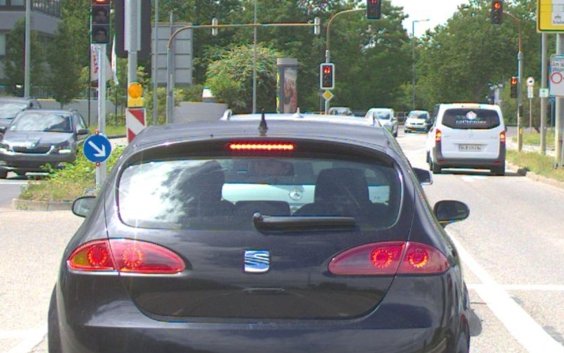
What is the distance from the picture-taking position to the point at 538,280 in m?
21.4

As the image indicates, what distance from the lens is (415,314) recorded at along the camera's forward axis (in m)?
9.22

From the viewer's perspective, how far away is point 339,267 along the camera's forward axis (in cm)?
919

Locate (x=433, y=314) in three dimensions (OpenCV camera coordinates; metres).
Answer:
(0.59, 0.54, 9.26)

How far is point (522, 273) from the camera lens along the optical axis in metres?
22.4

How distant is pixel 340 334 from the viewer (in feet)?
30.1

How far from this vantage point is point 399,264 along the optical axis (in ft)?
30.5

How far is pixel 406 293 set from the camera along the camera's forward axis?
362 inches

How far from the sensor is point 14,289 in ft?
64.6

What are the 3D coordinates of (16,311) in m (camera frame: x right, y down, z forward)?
(-1.95, 0.98, 17.45)

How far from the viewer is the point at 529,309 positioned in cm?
1831
